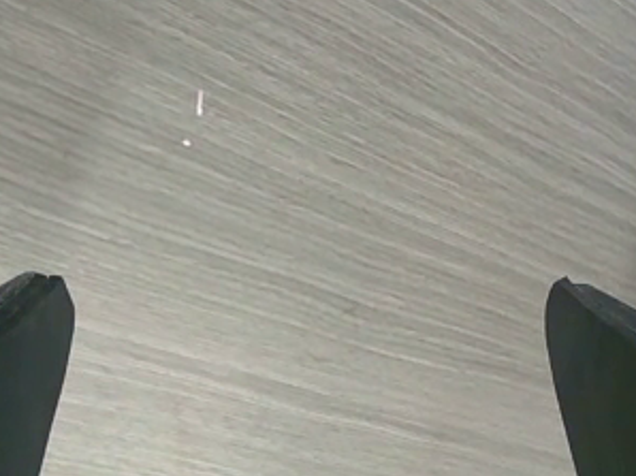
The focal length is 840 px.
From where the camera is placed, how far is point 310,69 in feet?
1.230

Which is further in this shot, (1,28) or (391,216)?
(391,216)

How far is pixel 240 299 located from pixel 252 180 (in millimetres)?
52

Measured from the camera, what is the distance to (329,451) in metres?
0.400

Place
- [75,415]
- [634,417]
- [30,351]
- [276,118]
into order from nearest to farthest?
[634,417], [30,351], [75,415], [276,118]

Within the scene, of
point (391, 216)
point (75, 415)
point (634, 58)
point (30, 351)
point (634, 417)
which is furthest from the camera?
point (634, 58)

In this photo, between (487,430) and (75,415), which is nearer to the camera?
(75,415)

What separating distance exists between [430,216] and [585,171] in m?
0.111

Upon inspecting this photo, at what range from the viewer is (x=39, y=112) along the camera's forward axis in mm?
318

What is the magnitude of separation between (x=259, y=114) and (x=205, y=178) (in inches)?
1.46

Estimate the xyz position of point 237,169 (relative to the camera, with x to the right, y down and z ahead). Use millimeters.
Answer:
(-35, -30, 362)

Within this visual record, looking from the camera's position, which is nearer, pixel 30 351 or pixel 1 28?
pixel 30 351

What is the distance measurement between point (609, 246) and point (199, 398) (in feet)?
0.843

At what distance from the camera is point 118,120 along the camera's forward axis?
1.096 feet

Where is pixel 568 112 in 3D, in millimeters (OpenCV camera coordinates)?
(138, -69, 456)

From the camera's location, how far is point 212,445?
369 mm

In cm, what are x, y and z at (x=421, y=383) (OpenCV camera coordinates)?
(5.2, 7.2, 42.4)

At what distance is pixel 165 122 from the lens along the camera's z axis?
13.53 inches

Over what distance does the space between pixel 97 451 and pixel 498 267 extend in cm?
22.0

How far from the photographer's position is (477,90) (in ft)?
1.389

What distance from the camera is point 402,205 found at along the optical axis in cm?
40.7

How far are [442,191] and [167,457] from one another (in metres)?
0.181

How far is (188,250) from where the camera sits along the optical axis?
0.355m
